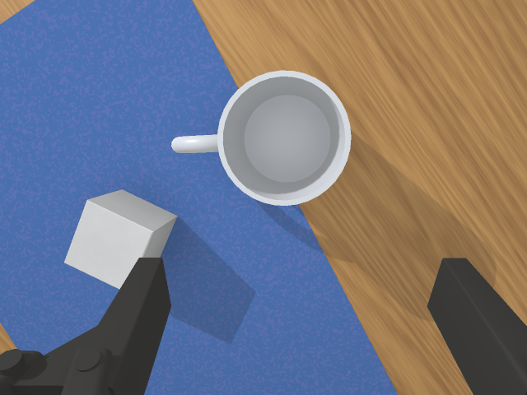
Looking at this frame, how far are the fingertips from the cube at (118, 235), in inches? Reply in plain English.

Measured at the fingertips, my distance to the cube at (118, 235) is 7 inches.

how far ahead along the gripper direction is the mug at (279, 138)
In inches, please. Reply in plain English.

Along the tool axis, the mug at (279, 138) sits beyond the tool tip by 7 inches.

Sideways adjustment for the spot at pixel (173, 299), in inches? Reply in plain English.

Compared with the fingertips, the spot at pixel (173, 299) sits off to the side by 3 inches left.

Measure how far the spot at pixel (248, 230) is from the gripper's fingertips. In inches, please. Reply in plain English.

The spot at pixel (248, 230) sits 7 inches from the gripper's fingertips.

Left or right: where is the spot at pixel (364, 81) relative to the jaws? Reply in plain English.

Horizontally, the spot at pixel (364, 81) is offset from the gripper to the right.

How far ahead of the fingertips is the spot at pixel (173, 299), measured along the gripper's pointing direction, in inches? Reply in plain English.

Ignoring sideways offset, the spot at pixel (173, 299) is ahead of the fingertips along the tool axis by 5 inches.

